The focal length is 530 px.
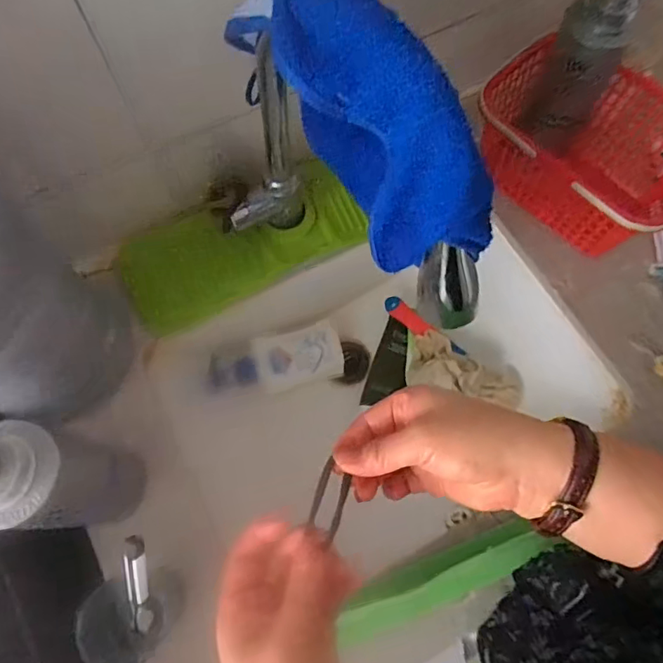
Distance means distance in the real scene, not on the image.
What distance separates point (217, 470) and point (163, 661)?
16.8cm

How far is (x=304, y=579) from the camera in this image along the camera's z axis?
0.293 m

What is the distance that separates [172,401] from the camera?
1.810ft

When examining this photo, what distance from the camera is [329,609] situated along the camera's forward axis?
0.301 metres

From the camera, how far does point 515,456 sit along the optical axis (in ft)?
0.920

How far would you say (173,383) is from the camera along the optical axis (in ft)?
1.836

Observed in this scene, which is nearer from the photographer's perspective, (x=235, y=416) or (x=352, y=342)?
(x=235, y=416)

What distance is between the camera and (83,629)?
39.5 cm

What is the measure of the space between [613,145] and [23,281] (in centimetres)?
64.0

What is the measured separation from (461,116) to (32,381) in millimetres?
360

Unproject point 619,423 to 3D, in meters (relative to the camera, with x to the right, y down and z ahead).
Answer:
(0.309, 0.099, 0.568)

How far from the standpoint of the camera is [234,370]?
2.051 feet

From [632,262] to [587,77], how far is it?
22.1cm

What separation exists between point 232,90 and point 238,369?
0.307m

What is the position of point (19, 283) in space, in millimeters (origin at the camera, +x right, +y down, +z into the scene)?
(-206, -32, 348)

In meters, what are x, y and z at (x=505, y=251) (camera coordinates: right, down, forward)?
(0.206, -0.096, 0.620)

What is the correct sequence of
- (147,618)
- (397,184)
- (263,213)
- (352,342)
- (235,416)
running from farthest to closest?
(352,342) → (235,416) → (263,213) → (147,618) → (397,184)

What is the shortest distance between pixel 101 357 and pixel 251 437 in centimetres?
19.7

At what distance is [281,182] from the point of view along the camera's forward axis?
1.736 ft

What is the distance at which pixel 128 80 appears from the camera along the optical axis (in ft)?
1.440

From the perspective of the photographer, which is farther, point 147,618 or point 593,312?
point 593,312

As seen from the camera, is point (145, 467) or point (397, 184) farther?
point (145, 467)

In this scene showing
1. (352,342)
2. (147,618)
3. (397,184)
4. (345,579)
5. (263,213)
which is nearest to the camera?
(345,579)
